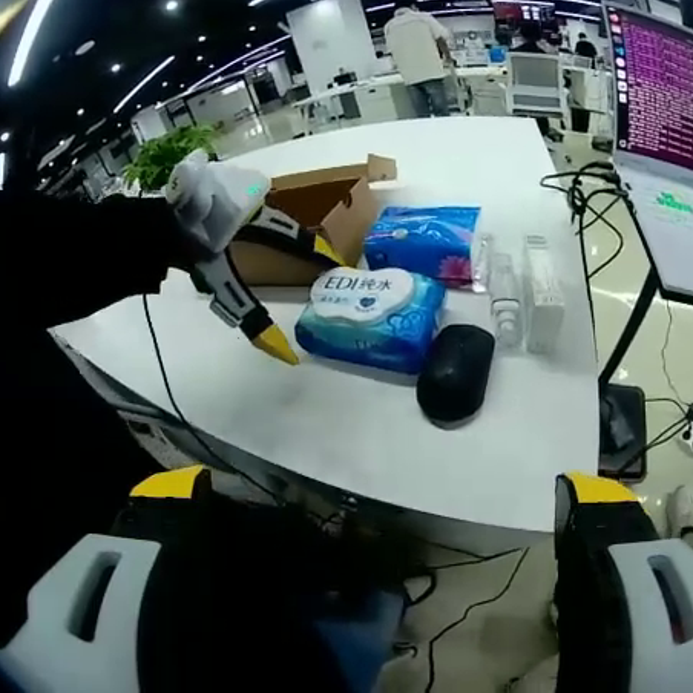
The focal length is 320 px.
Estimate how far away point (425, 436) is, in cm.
26.8
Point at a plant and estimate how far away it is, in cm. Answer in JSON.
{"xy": [163, 152], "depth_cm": 78.6}
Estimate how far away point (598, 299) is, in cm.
123.0
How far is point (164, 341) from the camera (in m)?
0.458
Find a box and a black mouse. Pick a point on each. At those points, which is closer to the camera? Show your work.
Box: at (344, 224), depth ≈ 40.7 cm
Black mouse: at (453, 379), depth ≈ 26.1 cm
Depths: 26.1 < 40.7
Answer: black mouse
